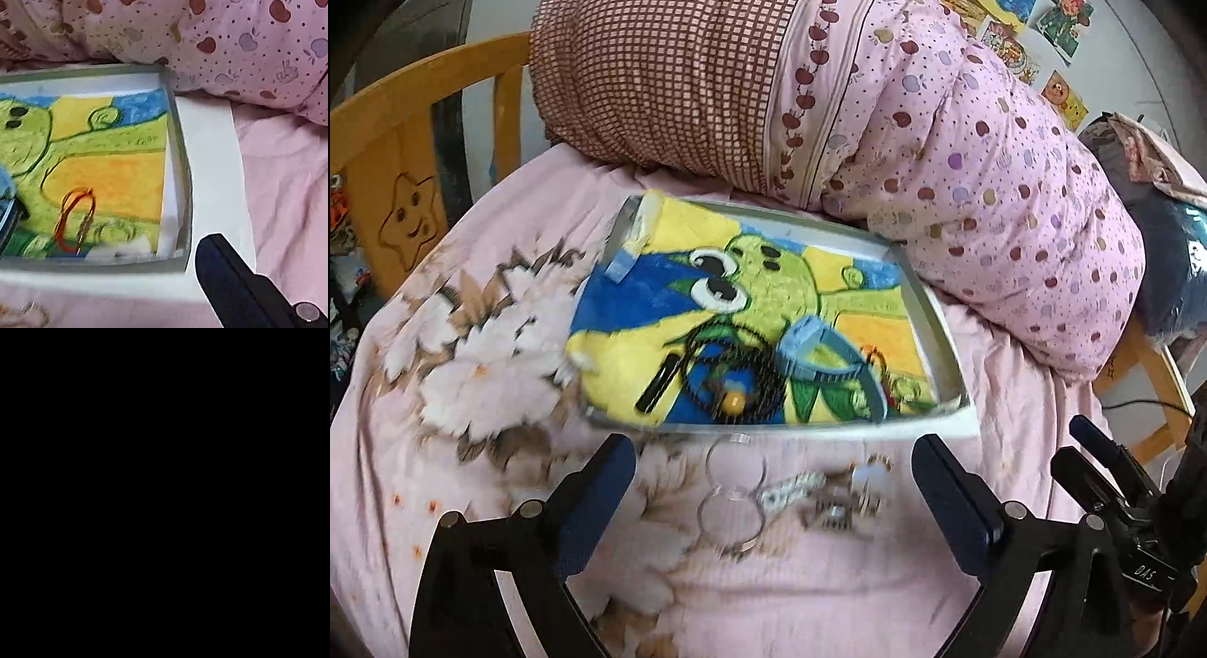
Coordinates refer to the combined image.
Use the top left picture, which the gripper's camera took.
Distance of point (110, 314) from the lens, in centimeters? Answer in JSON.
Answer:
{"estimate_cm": 23.9}
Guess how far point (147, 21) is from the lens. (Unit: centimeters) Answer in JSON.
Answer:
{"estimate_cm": 33.1}
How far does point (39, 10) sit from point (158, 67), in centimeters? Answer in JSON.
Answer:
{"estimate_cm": 15.1}
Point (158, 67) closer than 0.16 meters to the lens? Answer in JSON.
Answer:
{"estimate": false}
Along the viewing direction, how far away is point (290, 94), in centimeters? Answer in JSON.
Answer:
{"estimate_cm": 34.6}
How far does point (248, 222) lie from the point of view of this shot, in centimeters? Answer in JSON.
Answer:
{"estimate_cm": 30.4}
